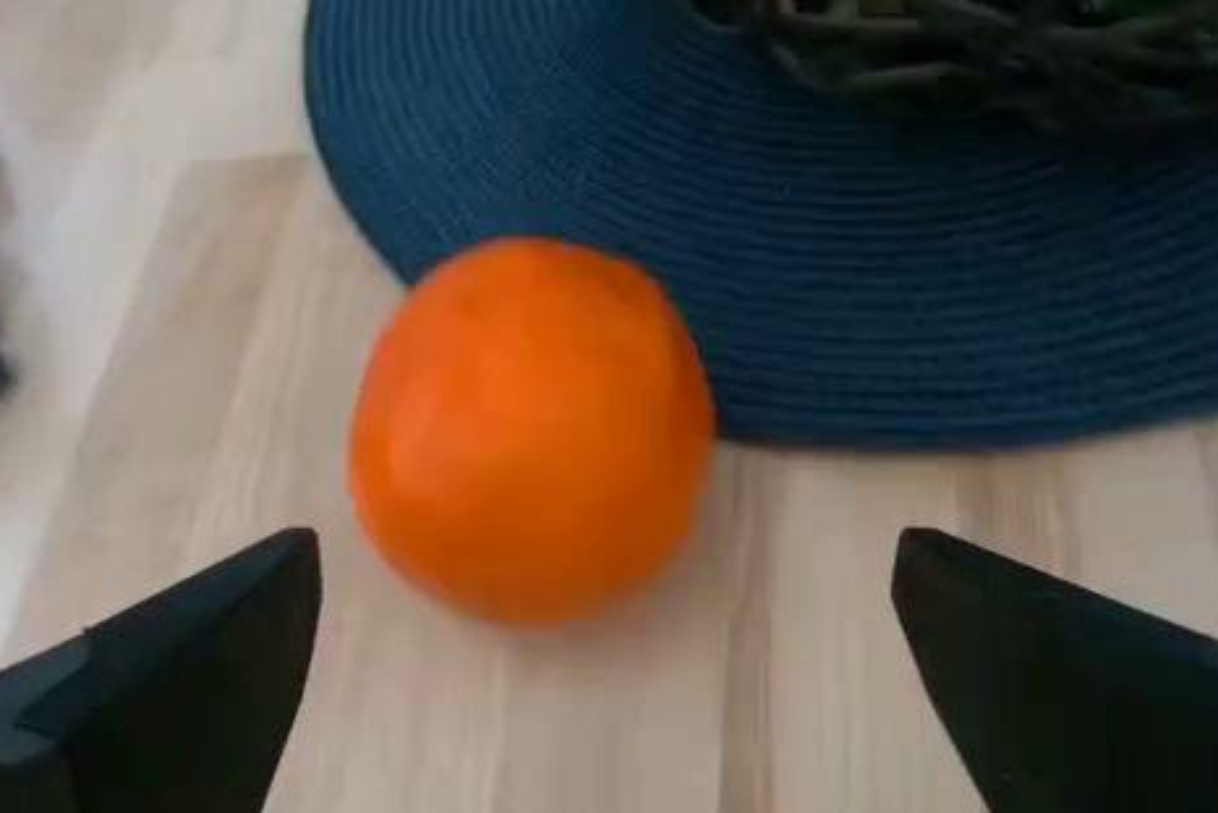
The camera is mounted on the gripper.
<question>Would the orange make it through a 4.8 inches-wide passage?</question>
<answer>Yes</answer>
